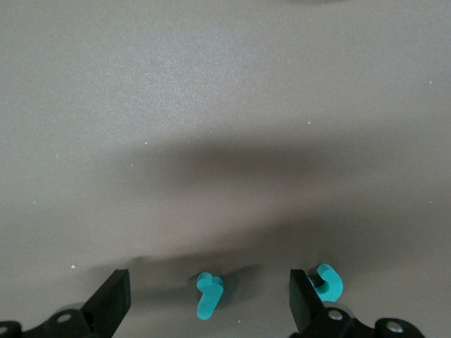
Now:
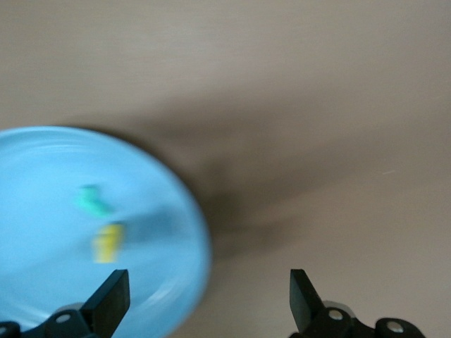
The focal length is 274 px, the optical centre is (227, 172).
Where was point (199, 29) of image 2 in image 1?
out of view
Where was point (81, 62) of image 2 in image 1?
out of view
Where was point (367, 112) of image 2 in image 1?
[31, 179]
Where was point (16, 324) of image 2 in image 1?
on the gripper
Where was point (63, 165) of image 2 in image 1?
out of view
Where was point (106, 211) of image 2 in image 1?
out of view
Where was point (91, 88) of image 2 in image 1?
out of view
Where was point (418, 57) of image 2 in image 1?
[97, 109]
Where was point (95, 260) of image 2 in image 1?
out of view
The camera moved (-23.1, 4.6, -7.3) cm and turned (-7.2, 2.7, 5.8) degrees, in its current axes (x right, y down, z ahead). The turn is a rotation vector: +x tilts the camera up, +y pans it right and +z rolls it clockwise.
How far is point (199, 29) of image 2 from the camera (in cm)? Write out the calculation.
Same point in image 1: out of view, so can't triangulate
Depth ≈ 18.9 cm
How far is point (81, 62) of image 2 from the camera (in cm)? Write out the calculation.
Same point in image 1: out of view, so can't triangulate
Depth ≈ 18.6 cm
